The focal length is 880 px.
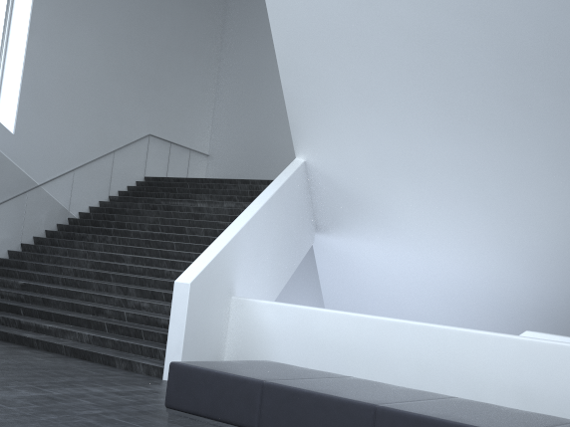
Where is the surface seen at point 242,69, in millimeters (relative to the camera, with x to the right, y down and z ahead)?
(-1227, -4183, 25410)

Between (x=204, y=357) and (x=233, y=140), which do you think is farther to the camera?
(x=233, y=140)

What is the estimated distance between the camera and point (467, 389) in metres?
10.7

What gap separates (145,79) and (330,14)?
991cm

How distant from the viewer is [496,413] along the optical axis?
740 centimetres

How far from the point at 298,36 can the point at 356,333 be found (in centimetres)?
522

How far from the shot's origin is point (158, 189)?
2124 centimetres

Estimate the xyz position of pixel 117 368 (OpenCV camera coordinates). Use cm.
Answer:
(-225, 208, 1188)

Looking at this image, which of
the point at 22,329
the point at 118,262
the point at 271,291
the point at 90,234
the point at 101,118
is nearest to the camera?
the point at 22,329

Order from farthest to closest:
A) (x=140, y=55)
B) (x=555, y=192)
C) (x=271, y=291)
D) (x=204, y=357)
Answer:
(x=140, y=55), (x=271, y=291), (x=555, y=192), (x=204, y=357)

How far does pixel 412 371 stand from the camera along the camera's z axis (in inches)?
439

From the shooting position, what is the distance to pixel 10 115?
1795 centimetres

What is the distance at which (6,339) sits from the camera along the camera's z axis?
1355 centimetres

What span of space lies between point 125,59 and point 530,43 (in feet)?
40.9

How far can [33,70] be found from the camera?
18272 millimetres

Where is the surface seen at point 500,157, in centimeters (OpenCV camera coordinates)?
(321, -83, 1321)

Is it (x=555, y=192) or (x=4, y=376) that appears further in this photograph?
(x=555, y=192)

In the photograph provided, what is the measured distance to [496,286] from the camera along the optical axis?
51.7 feet

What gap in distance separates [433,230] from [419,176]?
4.38 ft

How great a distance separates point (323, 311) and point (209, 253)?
1764mm

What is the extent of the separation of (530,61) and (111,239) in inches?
374

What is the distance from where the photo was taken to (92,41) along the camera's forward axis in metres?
20.1

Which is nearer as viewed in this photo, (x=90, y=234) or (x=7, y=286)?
(x=7, y=286)
